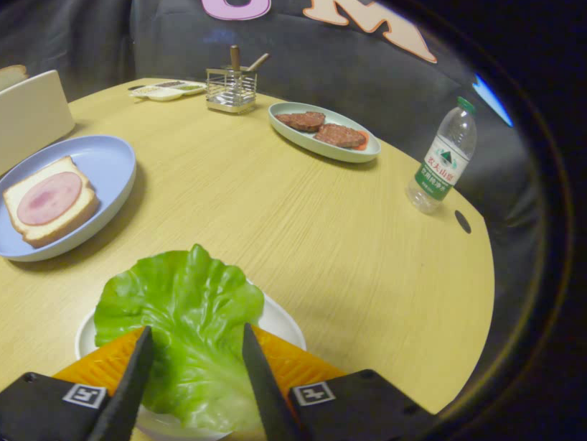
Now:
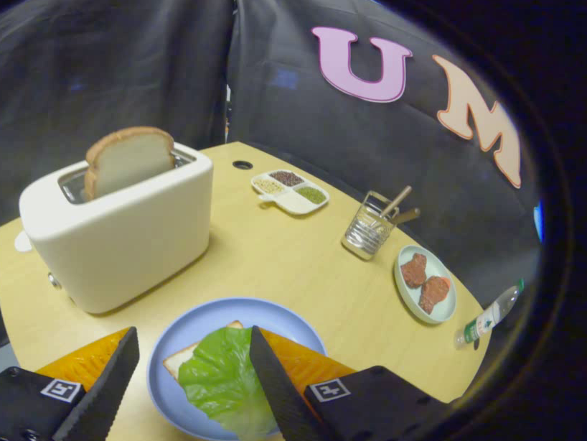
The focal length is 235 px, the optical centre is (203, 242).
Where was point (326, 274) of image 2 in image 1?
[180, 127]
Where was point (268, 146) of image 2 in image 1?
[172, 75]
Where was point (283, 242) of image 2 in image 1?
[145, 118]
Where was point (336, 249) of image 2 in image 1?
[200, 114]
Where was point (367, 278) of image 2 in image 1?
[235, 127]
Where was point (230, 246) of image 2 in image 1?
[96, 129]
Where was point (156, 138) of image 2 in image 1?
[17, 68]
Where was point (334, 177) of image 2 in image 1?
hidden
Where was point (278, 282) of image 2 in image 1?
[127, 138]
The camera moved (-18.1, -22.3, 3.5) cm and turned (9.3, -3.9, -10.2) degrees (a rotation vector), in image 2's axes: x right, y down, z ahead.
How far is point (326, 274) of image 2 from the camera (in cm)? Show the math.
Same point in image 1: (180, 127)
Lens distortion: too large to triangulate
Depth ≈ 35.0 cm
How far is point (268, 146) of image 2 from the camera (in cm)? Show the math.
Same point in image 1: (172, 75)
Lens distortion: too large to triangulate
Depth ≈ 74.8 cm
